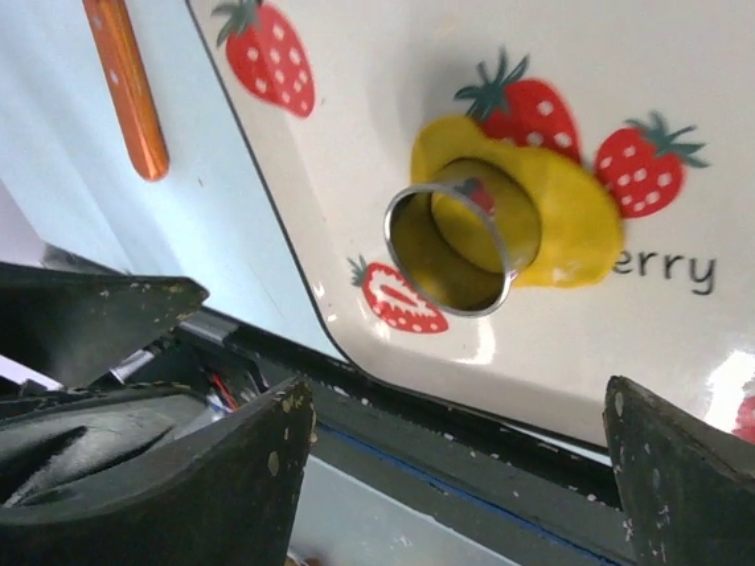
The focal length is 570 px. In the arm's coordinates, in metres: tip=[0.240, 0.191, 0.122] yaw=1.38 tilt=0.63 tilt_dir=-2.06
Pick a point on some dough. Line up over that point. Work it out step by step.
Dough: pixel (575, 210)
Going straight down, the gripper lands at: (616, 219)
Gap right in the image: about -0.016 m
Gap up in the image: about -0.001 m
Image right, in the arm's axes = (cos(yaw), sin(yaw)) = (cos(1.38), sin(1.38)) = (0.190, 0.982)
Image up, in the arm's axes = (-sin(yaw), cos(yaw)) = (-0.982, 0.190)
Move = gap right * image right + gap up * image up = -0.016 * (0.190, 0.982) + (-0.001) * (-0.982, 0.190) = (-0.002, -0.016) m
New position = tip + move = (0.240, 0.191) + (-0.002, -0.016) = (0.238, 0.175) m
Length of the move = sqrt((-0.002)^2 + (-0.016)^2) = 0.016 m
Lined up to begin with (within 0.02 m)? 0.016 < 0.02, so yes
